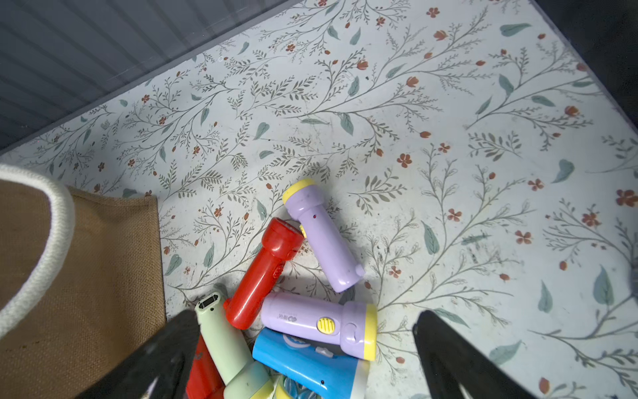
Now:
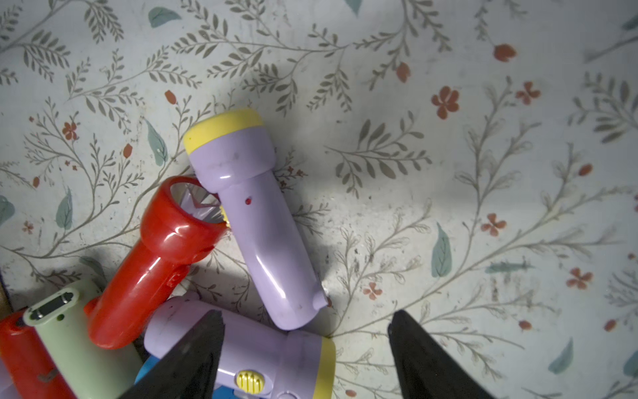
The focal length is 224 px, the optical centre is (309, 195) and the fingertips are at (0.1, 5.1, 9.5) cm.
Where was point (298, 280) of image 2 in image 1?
[345, 257]
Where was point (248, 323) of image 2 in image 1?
[319, 300]
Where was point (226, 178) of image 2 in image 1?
[302, 209]
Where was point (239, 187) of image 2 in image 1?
[309, 211]
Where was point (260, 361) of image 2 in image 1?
[330, 313]
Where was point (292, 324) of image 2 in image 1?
[345, 282]
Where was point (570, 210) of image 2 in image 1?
[495, 198]
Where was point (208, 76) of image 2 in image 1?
[287, 173]
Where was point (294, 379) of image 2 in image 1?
[353, 317]
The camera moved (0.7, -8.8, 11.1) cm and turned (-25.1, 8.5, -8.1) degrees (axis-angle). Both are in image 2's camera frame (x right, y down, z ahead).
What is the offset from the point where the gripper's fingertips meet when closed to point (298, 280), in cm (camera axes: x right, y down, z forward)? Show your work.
In image 1: (345, 257)
Lens distortion: small
Corrected for the turn = (345, 257) rotated by (25.1, -8.5, 8.1) degrees = (309, 159)
Disparity in y = 159 − 280 = -121 px
Pixels from centre = 159 − 195 = -36 px
Depth = (focal length × move down − pixels from centre × move ahead) ÷ disparity = (224 × (-8.8) − (-36) × 11.1) ÷ (-121) = (-1971.2 − (-399.6)) ÷ (-121) = -1571.6 ÷ (-121) = 13.0 cm
Right of the camera ≈ -0.6 cm
Down from the camera ≈ 4.6 cm
Offset = (right, down, depth) − fingertips = (-0.6, 4.6, 13.0) − (0.1, 5.1, 9.5) = (-0.7, -0.5, 3.5) cm
Would closing now pinch that exact spot? no
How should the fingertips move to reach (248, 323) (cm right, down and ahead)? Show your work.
In image 1: (319, 300)
Lens distortion: small
Corrected for the turn = (319, 300) rotated by (25.1, -8.5, 8.1) degrees = (279, 194)
Disparity in y = 194 − 323 = -129 px
Pixels from centre = 194 − 195 = -1 px
Depth = (focal length × move down − pixels from centre × move ahead) ÷ disparity = (224 × (-8.8) − (-1) × 11.1) ÷ (-129) = (-1971.2 − (-11.1)) ÷ (-129) = -1960.1 ÷ (-129) = 15.2 cm
Right of the camera ≈ -4.2 cm
Down from the camera ≈ 8.1 cm
Offset = (right, down, depth) − fingertips = (-4.2, 8.1, 15.2) − (0.1, 5.1, 9.5) = (-4.3, 3.0, 5.7) cm
Would closing now pinch that exact spot? no
